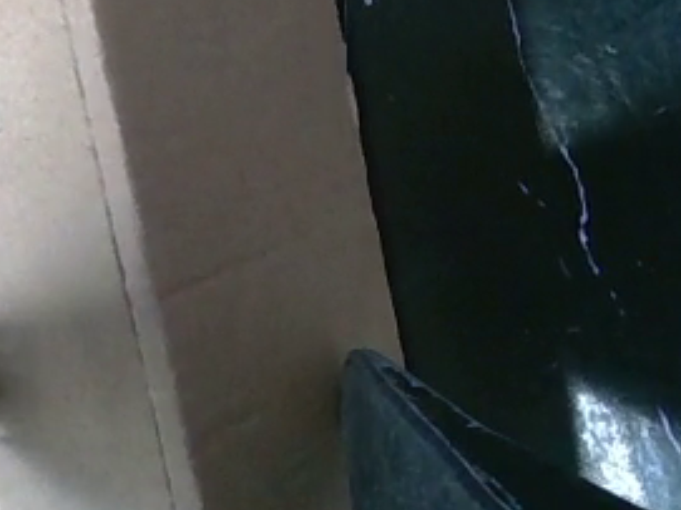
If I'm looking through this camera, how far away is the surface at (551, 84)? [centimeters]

15 centimeters.

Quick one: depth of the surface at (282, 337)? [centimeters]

14 centimeters.

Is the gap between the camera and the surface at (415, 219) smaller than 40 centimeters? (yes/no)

Yes.

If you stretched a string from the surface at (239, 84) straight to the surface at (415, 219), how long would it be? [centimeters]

4 centimeters.

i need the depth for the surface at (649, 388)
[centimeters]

15 centimeters.

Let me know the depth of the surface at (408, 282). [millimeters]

170 millimeters.

